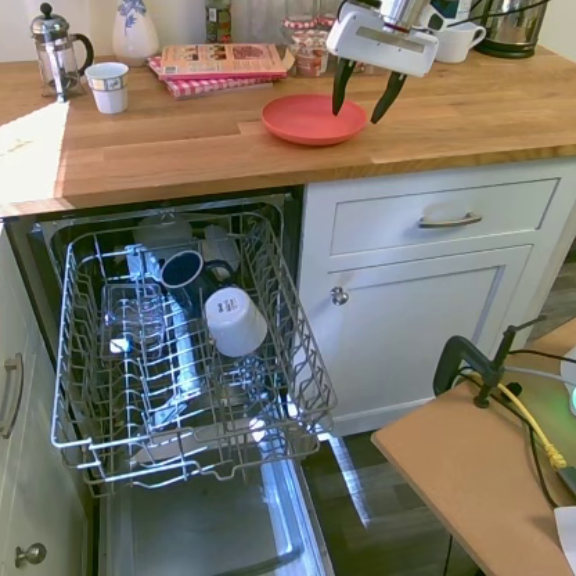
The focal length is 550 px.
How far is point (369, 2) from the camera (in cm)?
87.6
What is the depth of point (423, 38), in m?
0.92
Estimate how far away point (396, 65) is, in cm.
93.9
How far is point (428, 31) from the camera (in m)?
0.91
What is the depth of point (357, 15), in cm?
87.0
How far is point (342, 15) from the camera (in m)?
0.88
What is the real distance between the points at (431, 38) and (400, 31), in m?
0.07
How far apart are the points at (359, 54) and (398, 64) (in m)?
0.08
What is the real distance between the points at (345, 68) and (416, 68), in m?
0.13
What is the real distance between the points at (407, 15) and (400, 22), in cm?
2.0
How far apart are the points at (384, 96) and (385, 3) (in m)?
0.17
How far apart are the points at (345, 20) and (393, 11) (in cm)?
7.7
